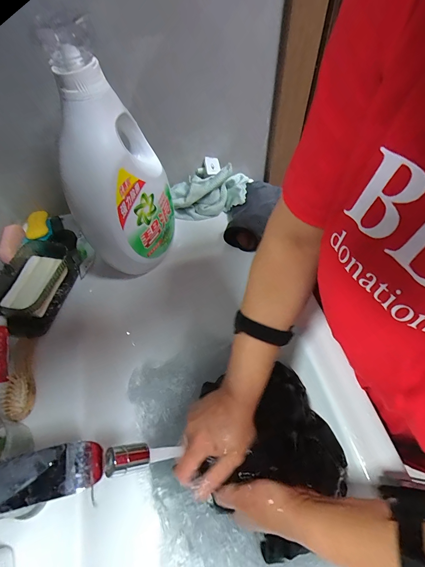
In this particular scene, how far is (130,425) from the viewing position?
47.5 cm

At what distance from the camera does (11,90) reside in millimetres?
386

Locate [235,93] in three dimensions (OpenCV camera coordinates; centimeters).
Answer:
(5.9, -47.7, 71.6)

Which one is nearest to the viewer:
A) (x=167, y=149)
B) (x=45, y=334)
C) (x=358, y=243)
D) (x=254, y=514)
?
(x=358, y=243)

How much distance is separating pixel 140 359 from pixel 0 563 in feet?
0.957

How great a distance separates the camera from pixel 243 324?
0.381 meters

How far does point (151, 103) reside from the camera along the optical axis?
537mm

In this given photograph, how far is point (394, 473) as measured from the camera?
1.112ft

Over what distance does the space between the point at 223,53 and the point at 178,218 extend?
1.220 ft

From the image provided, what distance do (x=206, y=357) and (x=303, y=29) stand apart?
1.807 feet

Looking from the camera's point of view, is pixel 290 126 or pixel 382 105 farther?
pixel 290 126

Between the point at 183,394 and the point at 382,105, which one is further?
the point at 183,394

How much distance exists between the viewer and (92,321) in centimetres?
50.8

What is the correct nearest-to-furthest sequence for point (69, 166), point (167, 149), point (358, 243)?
1. point (358, 243)
2. point (69, 166)
3. point (167, 149)

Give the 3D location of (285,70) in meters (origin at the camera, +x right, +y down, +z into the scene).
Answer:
(0.122, -0.358, 0.479)

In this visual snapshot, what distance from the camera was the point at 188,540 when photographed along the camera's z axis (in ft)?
1.312

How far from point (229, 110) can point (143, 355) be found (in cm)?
64.6

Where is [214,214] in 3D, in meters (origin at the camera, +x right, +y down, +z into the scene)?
(0.005, -0.142, 0.591)

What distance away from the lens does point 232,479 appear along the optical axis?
0.333 m

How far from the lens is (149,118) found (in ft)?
1.836

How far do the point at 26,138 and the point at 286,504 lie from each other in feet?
2.286

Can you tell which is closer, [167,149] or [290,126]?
[290,126]

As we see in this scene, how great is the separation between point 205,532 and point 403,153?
1.608 ft
